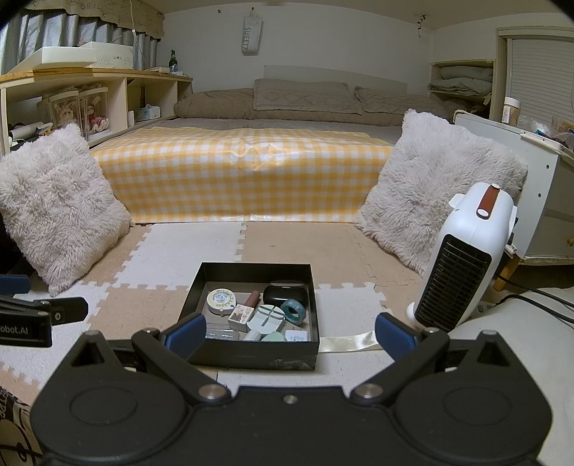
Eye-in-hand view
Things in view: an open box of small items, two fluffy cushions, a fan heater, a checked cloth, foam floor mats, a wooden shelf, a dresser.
Tell me the width of the teal tape roll at [293, 311] in the real world.
Answer: Approximately 44 mm.
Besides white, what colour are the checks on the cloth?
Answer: Yellow
distance from camera to the teal tape roll at [293, 311]?
Answer: Approximately 443 mm.
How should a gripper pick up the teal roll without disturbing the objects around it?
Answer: Grip it gently by its rim from above and lift it straight up.
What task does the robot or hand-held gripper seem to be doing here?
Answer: It seems to be approaching an open black box on the floor to pick up or sort the small items inside.
Range to the black case at [286, 294]?
Answer: Approximately 460 mm.
